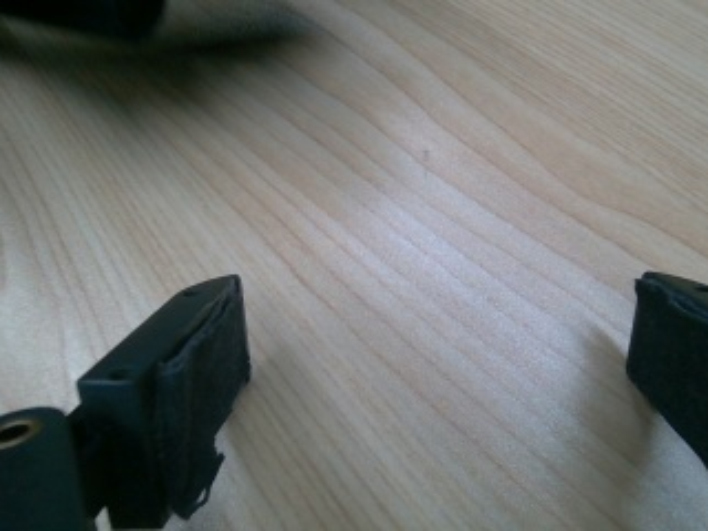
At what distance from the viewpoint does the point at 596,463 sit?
0.295ft

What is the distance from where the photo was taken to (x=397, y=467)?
0.304 feet

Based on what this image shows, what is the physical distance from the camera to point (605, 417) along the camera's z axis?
0.094 metres

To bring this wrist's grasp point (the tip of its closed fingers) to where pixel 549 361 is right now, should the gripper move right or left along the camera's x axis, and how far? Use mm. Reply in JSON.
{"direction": "right", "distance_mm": 24}

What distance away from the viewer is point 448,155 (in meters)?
0.129

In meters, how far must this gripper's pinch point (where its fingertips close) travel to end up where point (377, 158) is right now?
0.044

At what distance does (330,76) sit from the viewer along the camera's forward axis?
5.78 inches

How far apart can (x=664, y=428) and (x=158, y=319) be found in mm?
97

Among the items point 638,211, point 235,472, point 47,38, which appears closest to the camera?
point 235,472

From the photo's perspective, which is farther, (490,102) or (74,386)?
(490,102)

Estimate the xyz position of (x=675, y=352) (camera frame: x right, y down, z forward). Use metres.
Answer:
(0.051, 0.014, 0.072)

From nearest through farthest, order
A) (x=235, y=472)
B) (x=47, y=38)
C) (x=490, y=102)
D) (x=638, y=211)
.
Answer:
(x=235, y=472) → (x=638, y=211) → (x=490, y=102) → (x=47, y=38)

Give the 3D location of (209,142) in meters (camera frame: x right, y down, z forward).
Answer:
(-0.040, -0.034, 0.136)

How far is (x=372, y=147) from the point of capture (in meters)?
0.132

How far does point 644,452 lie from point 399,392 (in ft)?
0.165

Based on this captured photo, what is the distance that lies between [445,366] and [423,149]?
61 mm

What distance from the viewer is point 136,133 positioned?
0.140m

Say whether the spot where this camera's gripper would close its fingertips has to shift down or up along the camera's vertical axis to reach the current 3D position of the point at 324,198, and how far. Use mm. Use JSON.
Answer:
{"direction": "up", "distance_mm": 26}

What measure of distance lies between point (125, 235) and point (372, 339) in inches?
2.64

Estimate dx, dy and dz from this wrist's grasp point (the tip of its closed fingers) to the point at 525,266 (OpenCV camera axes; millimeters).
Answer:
(22, -8, 0)

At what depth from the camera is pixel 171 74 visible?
0.150 metres

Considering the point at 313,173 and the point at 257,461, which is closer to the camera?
the point at 257,461

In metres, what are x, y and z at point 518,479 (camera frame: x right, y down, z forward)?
(0.032, 0.041, 0.090)

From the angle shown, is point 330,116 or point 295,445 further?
point 330,116

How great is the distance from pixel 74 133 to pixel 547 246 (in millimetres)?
132

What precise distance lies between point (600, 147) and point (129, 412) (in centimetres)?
12.7

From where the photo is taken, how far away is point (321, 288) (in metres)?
0.113
